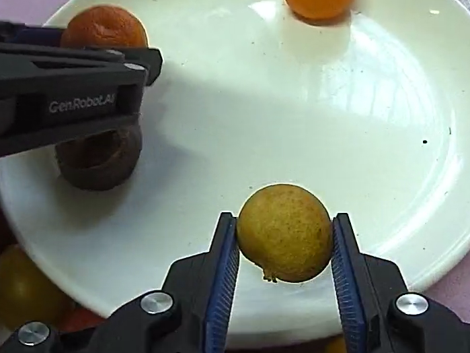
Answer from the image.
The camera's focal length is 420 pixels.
Someone wants to drag the yellow-green fruit at column 284, row 228 to the white oval plate at column 389, row 113. Do they drag it right or left in the picture?
Answer: right
Is the 60 millimeters opening of the gripper wide enough for the yellow-green fruit at column 284, row 228? Return a boolean.
Answer: True
When the yellow-green fruit at column 284, row 228 is moved over to the white oval plate at column 389, row 113, does it end up farther from the camera or closer to it?
Answer: farther
